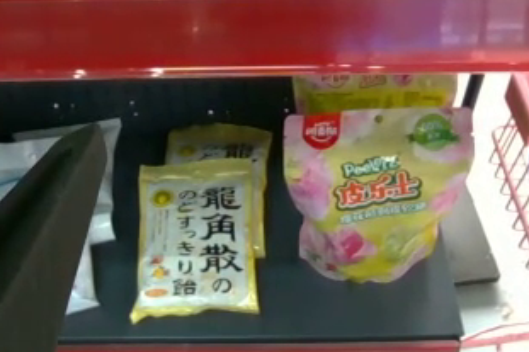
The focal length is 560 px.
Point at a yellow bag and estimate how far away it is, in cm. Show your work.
Position in the image: (198, 267)
Edge pixels: (140, 242), (249, 237)
Span in the image = √((249 - 140)² + (242 - 237)²) = 109 px
Actual span ≈ 12.4 cm
Distance from the camera = focal length × actual span / span in the image = 560 × 12.4 / 109 = 63.7 cm
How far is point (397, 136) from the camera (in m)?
0.525
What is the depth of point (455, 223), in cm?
128.5
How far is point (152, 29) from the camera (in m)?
0.246
